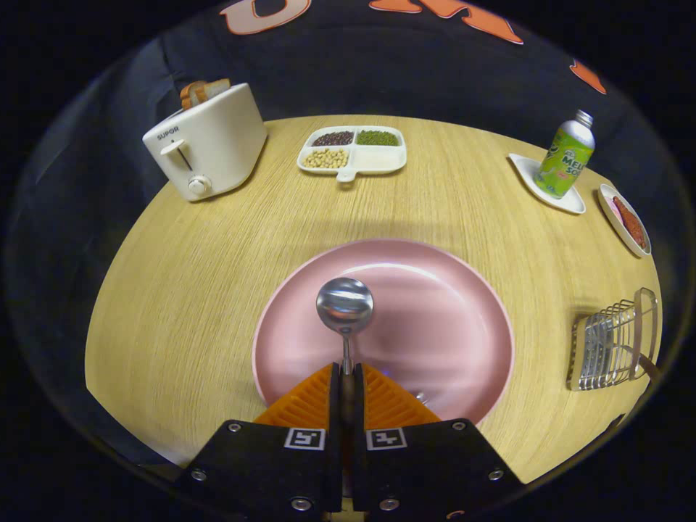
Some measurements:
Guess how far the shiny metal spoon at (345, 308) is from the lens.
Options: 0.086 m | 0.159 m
0.159 m
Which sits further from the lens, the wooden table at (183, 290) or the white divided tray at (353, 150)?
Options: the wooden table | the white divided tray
the white divided tray
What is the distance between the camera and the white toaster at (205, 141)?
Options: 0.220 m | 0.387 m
0.220 m
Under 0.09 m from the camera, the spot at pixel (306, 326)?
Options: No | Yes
No
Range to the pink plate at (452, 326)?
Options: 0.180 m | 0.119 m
0.180 m
